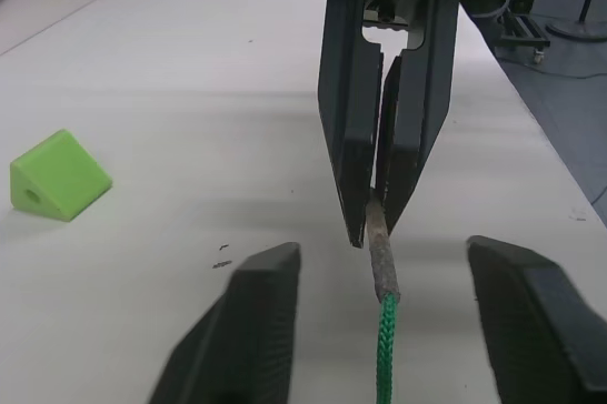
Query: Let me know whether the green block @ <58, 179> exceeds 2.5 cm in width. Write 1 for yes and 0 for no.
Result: 1
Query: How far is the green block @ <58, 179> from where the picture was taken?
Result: The depth is 7.5 in.
